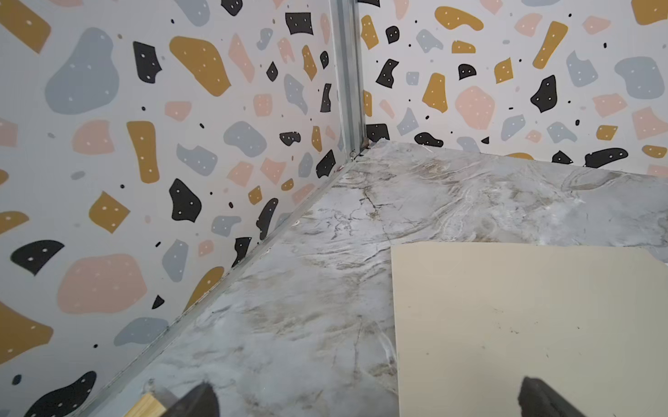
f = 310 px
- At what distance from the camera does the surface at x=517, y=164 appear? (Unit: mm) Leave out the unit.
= 411
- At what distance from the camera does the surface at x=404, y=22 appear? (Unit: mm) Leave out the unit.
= 452
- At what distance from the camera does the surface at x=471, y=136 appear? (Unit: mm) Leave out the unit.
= 475
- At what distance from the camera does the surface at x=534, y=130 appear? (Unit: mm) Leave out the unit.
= 425
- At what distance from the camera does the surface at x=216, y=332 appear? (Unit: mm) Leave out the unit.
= 258
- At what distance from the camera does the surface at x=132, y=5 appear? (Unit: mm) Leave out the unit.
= 272
